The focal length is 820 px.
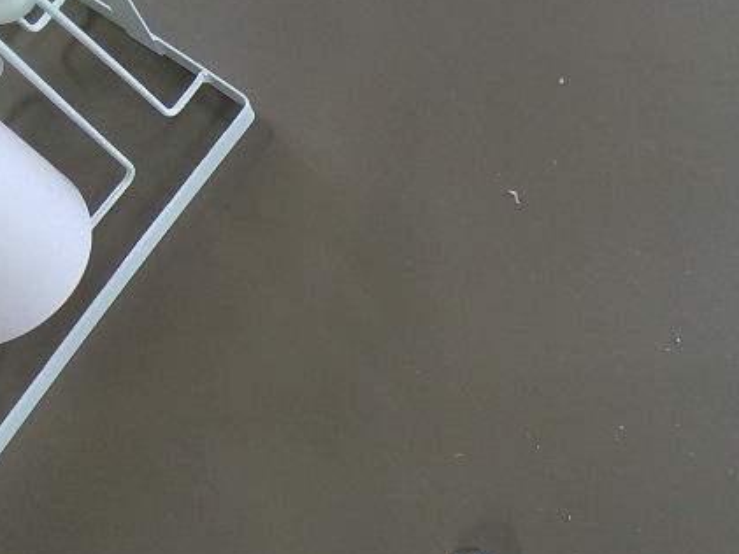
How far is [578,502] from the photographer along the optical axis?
35.3cm

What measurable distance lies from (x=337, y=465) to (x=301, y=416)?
2.7cm

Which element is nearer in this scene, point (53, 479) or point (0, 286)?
point (0, 286)

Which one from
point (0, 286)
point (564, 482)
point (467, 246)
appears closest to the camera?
point (0, 286)

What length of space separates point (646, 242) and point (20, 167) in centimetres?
26.4

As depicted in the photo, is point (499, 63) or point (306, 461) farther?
point (499, 63)

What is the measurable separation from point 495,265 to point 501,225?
0.065 feet

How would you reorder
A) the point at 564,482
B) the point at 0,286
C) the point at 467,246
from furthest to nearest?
the point at 467,246
the point at 564,482
the point at 0,286

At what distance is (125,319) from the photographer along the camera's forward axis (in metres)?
0.379

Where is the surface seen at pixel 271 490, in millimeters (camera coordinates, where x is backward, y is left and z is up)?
(-360, 43, -93)

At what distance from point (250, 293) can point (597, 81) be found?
19.6cm

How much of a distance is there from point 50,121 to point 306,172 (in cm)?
12.1

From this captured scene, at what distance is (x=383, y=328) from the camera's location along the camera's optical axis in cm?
37.3

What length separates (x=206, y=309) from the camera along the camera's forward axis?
0.379m

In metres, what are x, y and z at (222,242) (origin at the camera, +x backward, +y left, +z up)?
(-0.385, 0.067, 0.016)

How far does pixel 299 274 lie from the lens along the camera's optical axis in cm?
38.0

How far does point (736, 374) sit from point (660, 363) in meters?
0.035

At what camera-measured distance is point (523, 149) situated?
38.9 cm

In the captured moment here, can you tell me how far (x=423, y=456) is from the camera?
360 millimetres

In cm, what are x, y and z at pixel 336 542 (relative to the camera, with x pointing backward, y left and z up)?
(-35.4, 1.4, -11.6)

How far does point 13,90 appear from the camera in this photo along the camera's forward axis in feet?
1.320

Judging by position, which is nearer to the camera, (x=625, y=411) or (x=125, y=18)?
(x=625, y=411)

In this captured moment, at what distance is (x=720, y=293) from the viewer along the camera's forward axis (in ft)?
1.215
